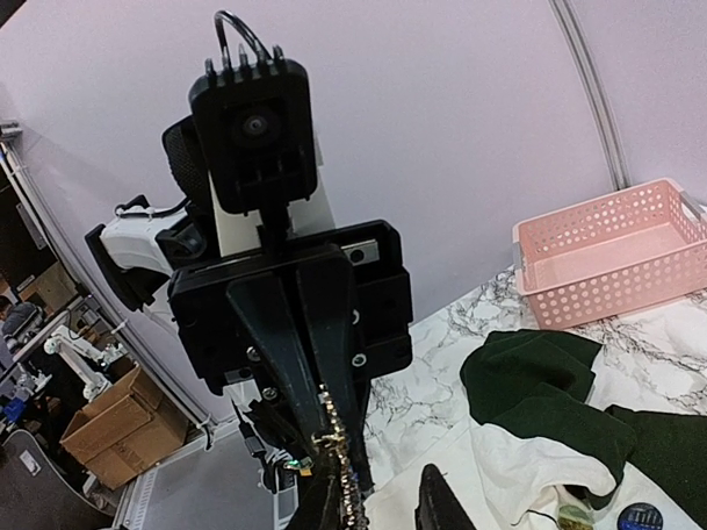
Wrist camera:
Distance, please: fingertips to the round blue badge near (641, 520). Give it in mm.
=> ~324 mm
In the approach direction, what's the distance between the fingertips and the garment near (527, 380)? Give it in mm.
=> ~284 mm
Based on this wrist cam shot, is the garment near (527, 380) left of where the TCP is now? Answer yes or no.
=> no
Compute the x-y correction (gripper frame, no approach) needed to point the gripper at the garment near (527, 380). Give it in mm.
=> right: 186 mm / down: 209 mm
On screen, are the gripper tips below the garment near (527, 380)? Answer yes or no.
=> yes
